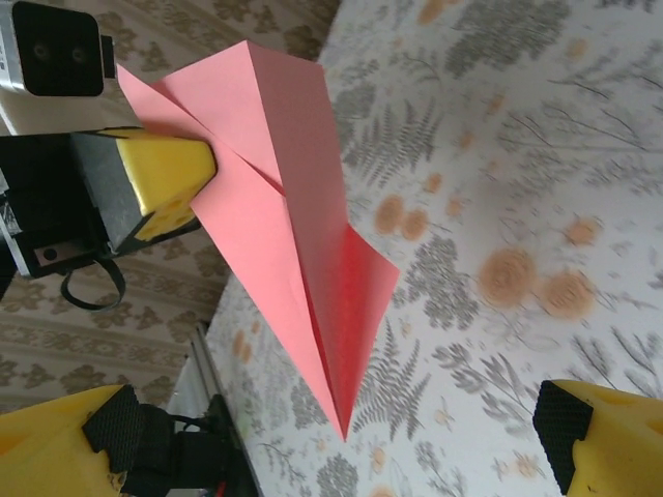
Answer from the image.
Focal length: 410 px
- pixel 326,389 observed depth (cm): 19.6
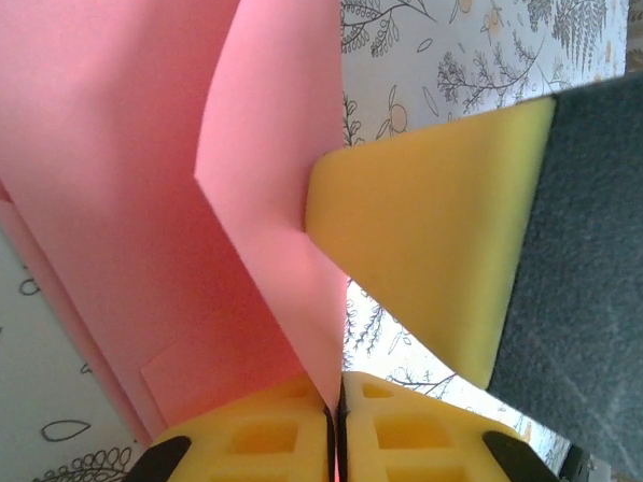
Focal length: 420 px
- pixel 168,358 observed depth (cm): 8.1
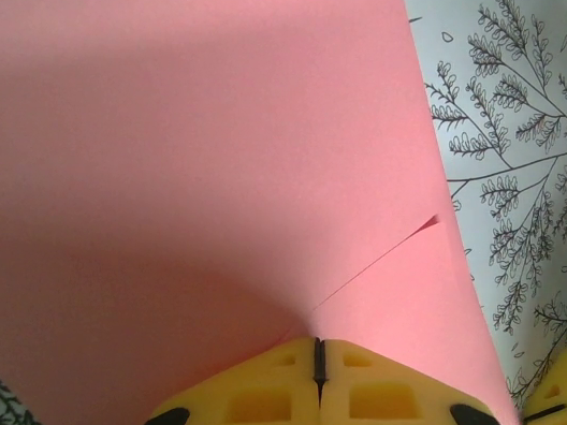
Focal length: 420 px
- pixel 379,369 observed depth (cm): 7.4
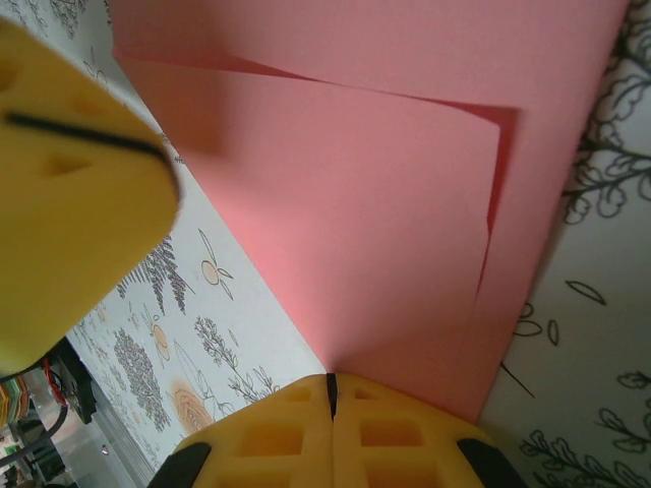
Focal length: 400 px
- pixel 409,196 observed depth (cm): 6.3
